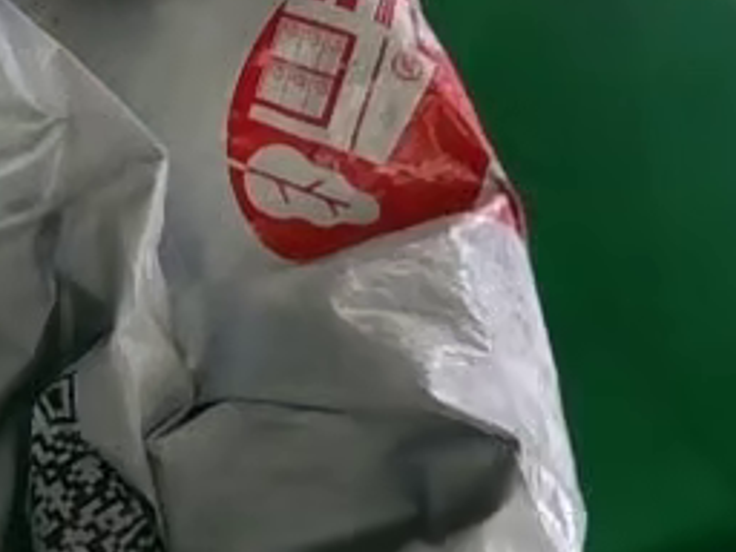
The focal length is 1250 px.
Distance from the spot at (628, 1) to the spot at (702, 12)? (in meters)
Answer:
0.027
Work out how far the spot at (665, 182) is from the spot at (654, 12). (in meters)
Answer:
0.055
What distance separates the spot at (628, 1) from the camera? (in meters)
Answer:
0.408
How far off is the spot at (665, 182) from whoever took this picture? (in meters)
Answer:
0.414
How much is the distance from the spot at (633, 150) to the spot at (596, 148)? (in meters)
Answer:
0.015
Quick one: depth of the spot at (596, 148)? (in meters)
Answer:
0.430
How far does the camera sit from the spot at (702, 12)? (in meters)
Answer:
0.391
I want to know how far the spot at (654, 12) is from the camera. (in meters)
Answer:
0.402
